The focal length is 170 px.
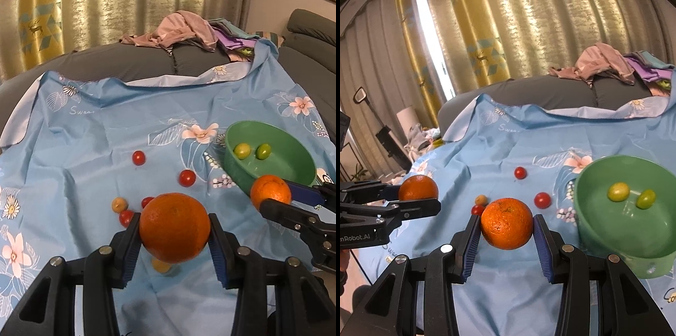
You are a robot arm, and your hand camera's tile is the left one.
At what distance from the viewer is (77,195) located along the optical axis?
29.9cm

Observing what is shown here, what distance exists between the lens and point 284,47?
0.65 m

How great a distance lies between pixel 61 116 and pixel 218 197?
503mm

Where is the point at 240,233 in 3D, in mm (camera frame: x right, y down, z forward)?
(105, 95, 223)

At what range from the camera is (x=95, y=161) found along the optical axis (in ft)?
1.08

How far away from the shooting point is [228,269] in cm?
6.4

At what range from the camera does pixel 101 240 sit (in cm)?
24.4

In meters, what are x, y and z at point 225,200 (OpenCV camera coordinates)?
(0.098, 0.055, 0.280)

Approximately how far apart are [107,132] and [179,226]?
38.6 cm

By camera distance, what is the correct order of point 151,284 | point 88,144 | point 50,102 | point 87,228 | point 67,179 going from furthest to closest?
point 50,102 → point 88,144 → point 67,179 → point 87,228 → point 151,284

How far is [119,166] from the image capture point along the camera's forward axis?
1.148ft

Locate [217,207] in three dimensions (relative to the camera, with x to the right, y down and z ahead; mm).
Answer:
(84, 67, 281)

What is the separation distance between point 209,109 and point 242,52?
16.03 inches

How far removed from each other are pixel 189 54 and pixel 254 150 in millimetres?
481

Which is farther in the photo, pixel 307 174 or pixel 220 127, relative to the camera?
pixel 220 127

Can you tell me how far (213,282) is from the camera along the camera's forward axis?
18.5 centimetres

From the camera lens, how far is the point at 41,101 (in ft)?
1.35

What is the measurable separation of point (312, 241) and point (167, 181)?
0.885 feet

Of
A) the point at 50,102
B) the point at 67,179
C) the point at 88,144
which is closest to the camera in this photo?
the point at 67,179

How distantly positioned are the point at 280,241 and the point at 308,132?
1.663 ft

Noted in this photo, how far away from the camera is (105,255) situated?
2.79 inches

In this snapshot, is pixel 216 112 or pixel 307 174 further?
pixel 216 112

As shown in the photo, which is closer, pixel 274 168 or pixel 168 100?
pixel 274 168
